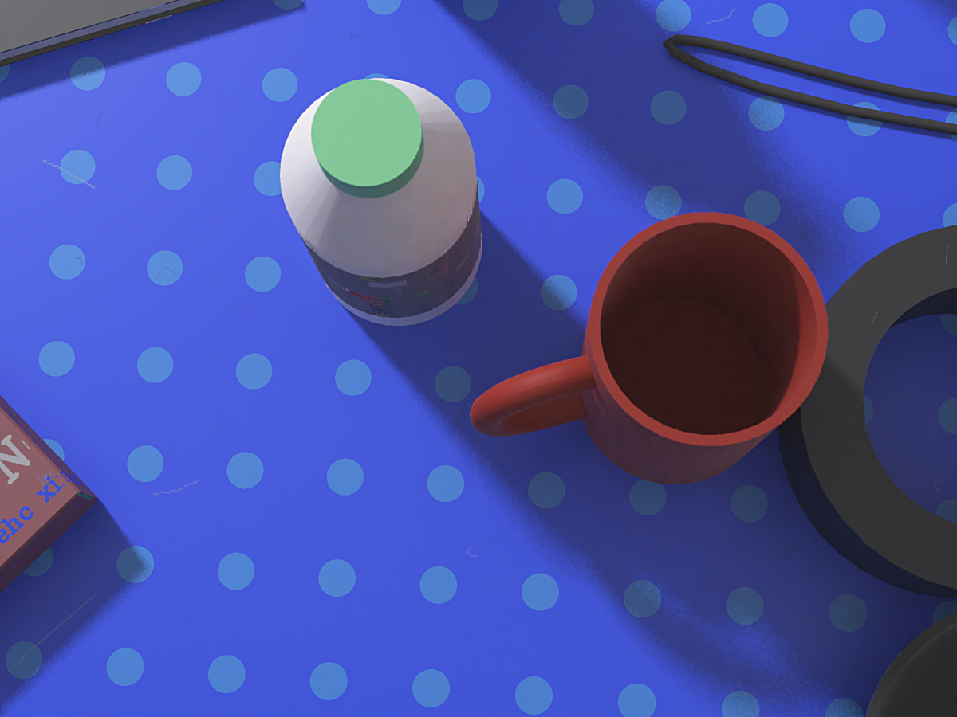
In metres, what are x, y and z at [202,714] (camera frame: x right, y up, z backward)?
(-0.091, -0.117, -0.582)

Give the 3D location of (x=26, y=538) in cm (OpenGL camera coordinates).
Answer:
(-14.5, -5.8, -56.7)

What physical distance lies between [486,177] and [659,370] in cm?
9.0

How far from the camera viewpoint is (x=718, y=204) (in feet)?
1.991

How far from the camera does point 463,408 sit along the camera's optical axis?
597 mm

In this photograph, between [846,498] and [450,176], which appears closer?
[450,176]

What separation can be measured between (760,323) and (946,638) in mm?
115

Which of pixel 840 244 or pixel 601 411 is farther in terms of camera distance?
pixel 840 244

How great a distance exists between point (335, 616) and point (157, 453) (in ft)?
0.268

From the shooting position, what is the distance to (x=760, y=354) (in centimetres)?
58.9

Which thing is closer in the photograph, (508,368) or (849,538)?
(849,538)

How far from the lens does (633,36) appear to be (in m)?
0.618

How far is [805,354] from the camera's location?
50.3 centimetres

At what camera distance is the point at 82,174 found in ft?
2.014

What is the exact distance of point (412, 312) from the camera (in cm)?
58.2

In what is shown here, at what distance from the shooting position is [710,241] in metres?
0.514

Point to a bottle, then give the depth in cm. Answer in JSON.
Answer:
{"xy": [385, 199], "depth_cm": 49.2}

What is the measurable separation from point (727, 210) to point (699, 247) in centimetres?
8.8
